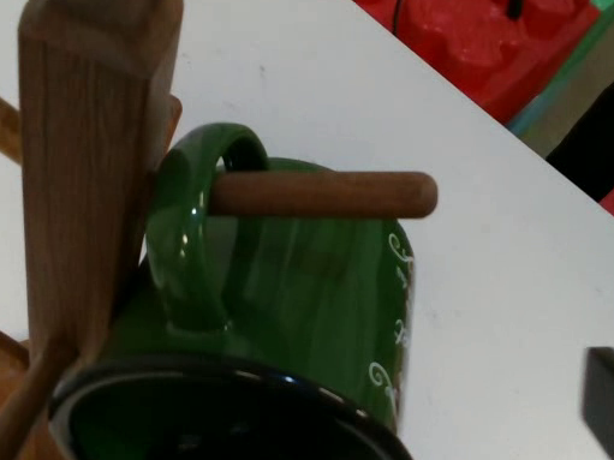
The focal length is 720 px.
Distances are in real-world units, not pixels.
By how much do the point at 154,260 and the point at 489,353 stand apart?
385 mm

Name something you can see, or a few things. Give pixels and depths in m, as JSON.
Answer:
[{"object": "post", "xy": [89, 168], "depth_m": 0.141}]

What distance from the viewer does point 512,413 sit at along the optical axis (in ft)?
1.55

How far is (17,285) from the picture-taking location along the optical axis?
1.419ft

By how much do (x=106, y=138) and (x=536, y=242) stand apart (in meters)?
0.48

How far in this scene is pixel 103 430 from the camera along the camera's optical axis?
0.17 meters

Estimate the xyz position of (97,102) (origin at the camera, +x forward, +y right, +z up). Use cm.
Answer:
(12.6, -3.6, 2.2)

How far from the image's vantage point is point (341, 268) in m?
0.18

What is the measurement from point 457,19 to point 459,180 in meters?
0.27

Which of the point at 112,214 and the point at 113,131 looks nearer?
the point at 113,131

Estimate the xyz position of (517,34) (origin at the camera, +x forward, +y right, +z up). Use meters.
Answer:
(0.795, 0.228, 0.212)

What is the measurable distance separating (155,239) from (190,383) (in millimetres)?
31

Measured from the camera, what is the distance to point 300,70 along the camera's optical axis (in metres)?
0.60

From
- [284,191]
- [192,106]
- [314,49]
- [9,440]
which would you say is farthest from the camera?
[314,49]

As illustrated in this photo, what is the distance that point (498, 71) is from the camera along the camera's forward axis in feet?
2.56

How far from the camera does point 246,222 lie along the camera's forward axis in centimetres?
18.1

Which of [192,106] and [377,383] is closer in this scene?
[377,383]

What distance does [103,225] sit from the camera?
155 mm
